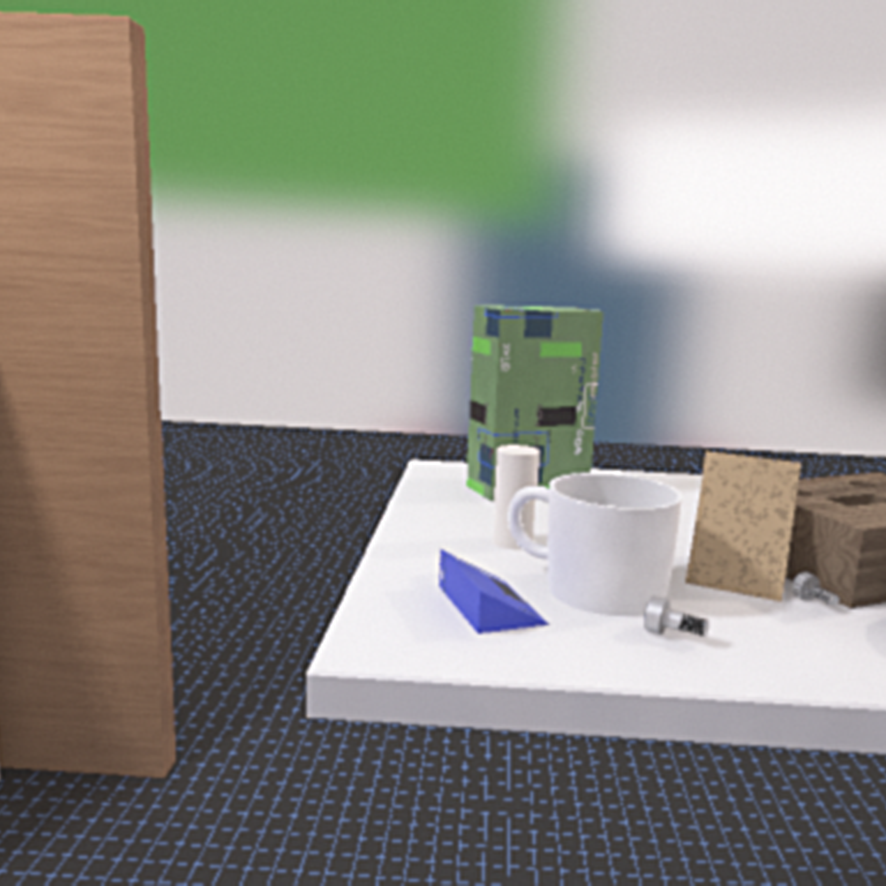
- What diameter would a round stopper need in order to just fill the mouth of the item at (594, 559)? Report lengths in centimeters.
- 8.6 cm.
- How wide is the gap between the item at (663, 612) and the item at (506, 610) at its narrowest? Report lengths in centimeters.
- 5.8 cm.
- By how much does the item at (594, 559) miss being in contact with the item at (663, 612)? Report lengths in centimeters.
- 1.2 cm.
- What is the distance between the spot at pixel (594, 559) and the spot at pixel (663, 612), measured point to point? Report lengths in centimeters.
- 5.5 cm.
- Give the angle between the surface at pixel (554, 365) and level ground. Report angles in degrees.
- 90 deg.
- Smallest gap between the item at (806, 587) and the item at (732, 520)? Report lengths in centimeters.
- 0.6 cm.
